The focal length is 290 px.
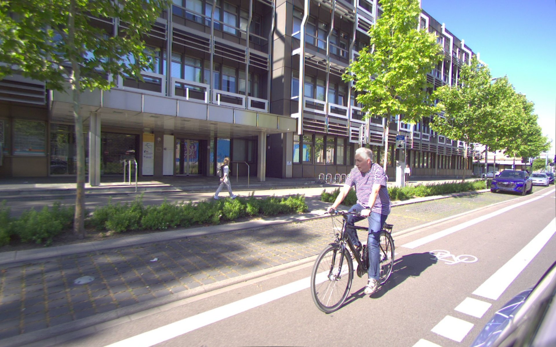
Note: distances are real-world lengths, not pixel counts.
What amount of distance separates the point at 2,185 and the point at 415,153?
37.5m

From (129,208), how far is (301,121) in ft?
43.9

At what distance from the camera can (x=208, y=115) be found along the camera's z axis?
11715 mm

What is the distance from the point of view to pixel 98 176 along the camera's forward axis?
13976 millimetres

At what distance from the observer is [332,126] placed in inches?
846

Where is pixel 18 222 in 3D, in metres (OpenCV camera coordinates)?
(-4.35, 0.85, 4.88)

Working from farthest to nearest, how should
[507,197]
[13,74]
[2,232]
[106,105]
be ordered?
[507,197], [106,105], [13,74], [2,232]

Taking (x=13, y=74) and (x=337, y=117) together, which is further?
(x=337, y=117)

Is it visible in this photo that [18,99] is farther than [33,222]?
Yes

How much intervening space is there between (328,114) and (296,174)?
5.35m

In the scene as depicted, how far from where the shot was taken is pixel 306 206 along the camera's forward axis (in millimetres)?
8974

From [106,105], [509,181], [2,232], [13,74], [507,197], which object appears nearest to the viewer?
[2,232]

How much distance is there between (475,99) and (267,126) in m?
14.8

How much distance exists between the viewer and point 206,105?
11.7m

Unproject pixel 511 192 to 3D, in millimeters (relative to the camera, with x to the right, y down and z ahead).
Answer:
(16902, 1503, 20478)

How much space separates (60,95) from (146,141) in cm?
742

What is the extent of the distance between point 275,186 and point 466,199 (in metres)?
9.45

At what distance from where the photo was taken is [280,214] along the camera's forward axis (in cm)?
838

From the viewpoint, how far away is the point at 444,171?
41.1m

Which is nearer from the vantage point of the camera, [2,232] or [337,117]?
[2,232]

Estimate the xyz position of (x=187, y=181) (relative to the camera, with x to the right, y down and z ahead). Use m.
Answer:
(-4.01, 0.49, 13.23)

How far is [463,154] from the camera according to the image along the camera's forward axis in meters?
46.2

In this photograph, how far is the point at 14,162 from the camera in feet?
41.6
